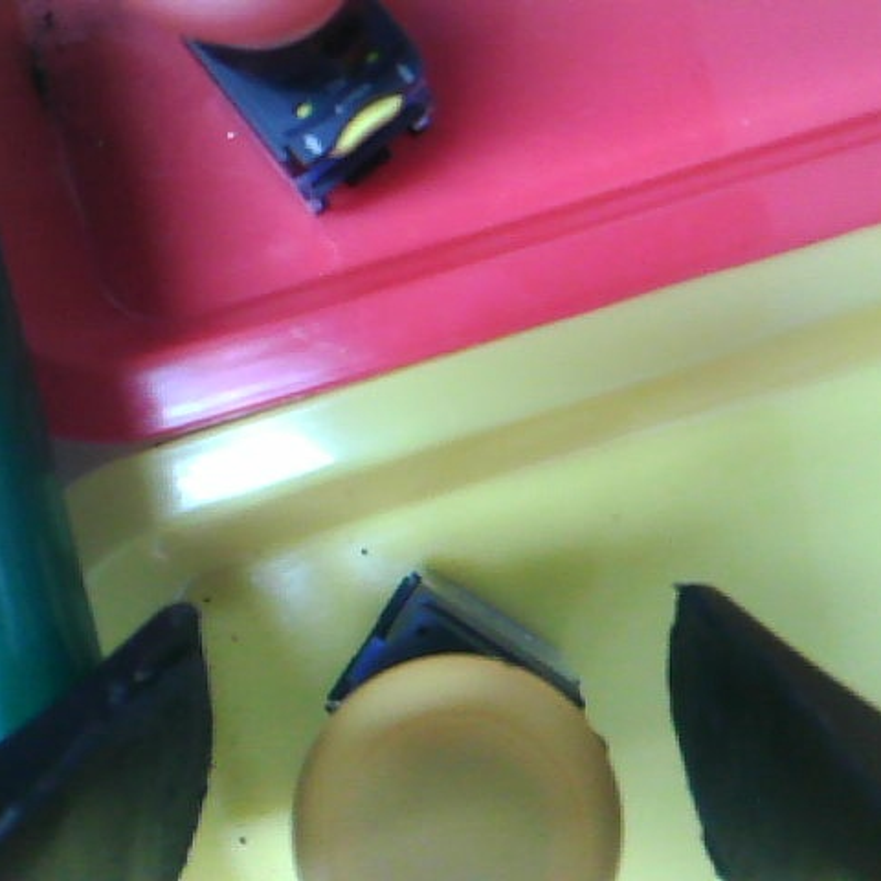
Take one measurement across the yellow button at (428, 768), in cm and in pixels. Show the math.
Real size: about 3.7 cm
Edge pixels: (303, 768), (610, 768)
Size in the image = 610 - 303 = 307 px
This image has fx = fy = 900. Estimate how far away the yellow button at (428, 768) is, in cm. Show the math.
Depth = focal length * real size / size in the image = 900 * 3.7 / 307 = 10.8 cm
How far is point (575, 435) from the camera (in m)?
0.175
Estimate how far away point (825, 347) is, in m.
0.170
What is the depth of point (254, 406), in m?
0.156
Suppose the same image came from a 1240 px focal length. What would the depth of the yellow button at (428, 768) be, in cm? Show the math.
Depth = focal length * real size / size in the image = 1240 * 3.7 / 307 = 14.9 cm
